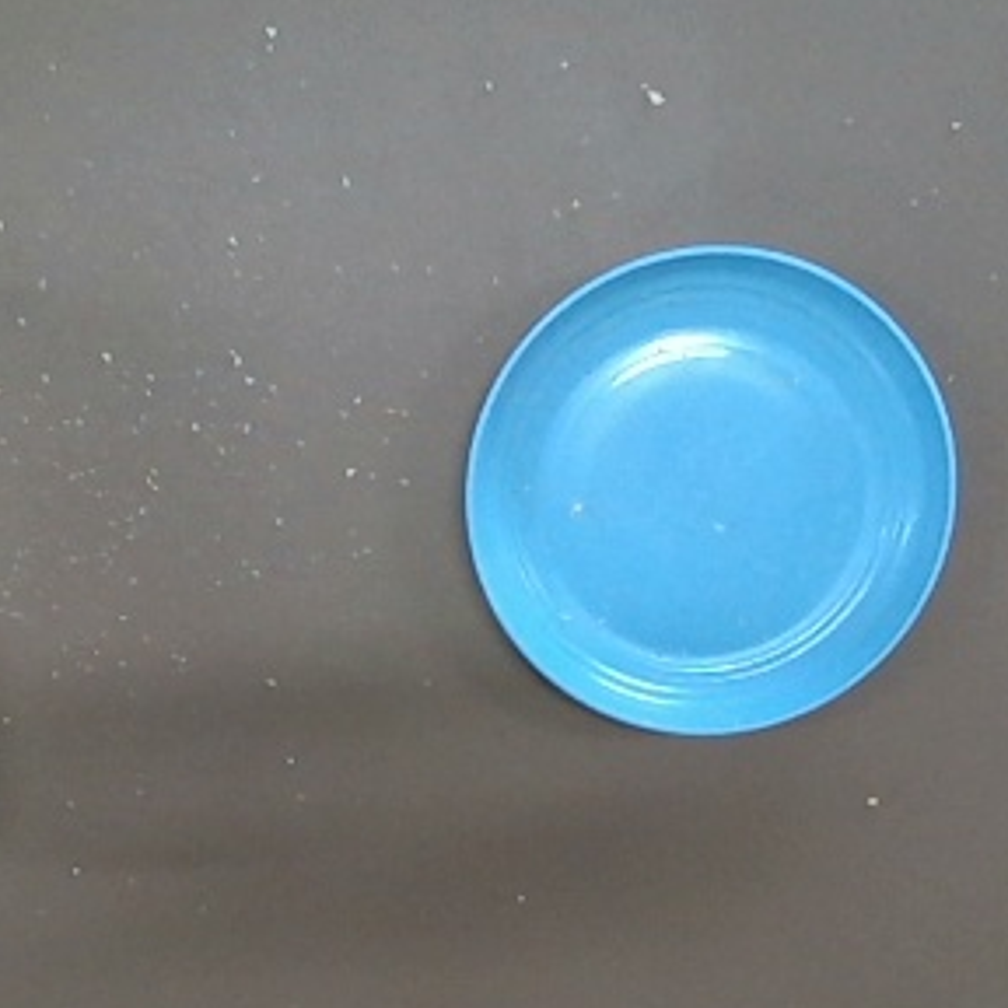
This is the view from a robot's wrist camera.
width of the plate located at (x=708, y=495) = 19.7 cm
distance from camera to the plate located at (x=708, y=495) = 56.5 cm
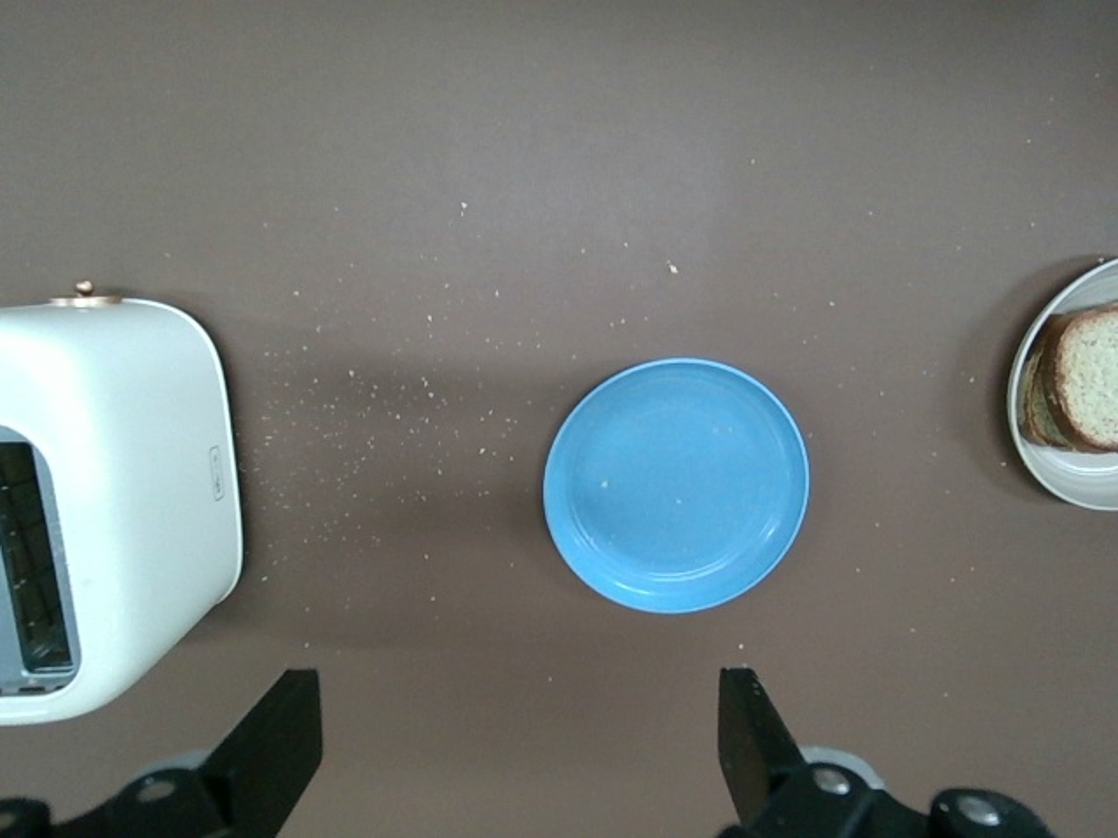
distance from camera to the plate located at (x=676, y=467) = 51.6 cm
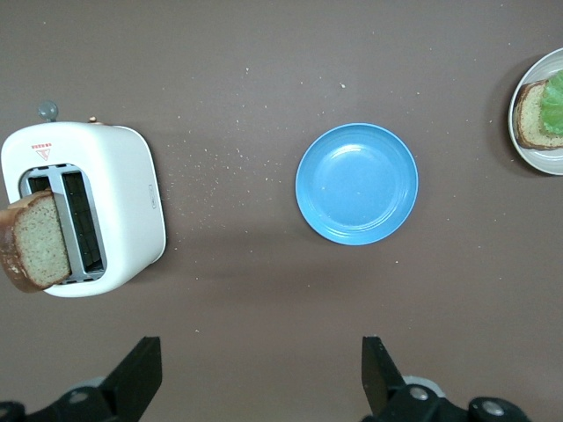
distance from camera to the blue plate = 56.6 cm
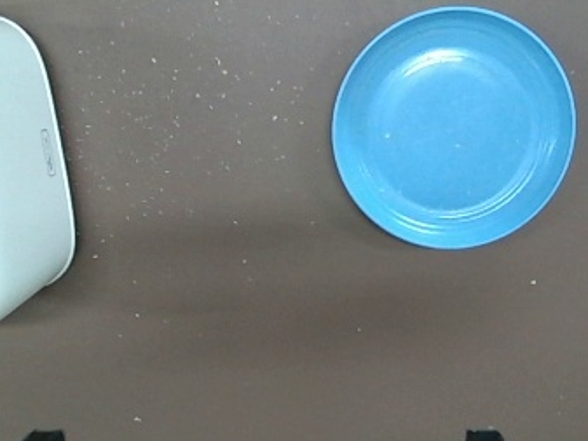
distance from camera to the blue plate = 56.5 cm
